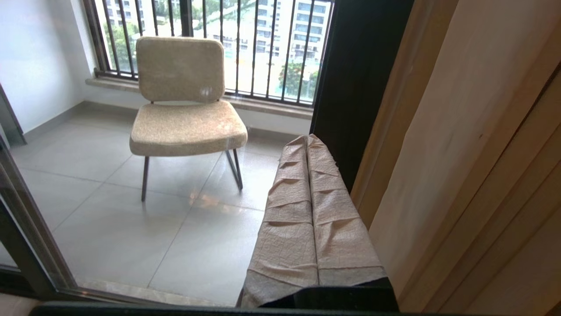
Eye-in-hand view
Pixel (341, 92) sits 56 centimeters from the camera.
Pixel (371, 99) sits 55 centimeters from the camera.
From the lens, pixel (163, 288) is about 126 centimeters away.
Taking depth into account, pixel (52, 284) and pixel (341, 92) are 129 centimeters apart.
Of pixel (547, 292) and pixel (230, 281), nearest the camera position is pixel (547, 292).
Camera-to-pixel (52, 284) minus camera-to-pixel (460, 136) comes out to 79 centimeters.
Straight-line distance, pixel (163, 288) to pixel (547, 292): 133 centimeters.
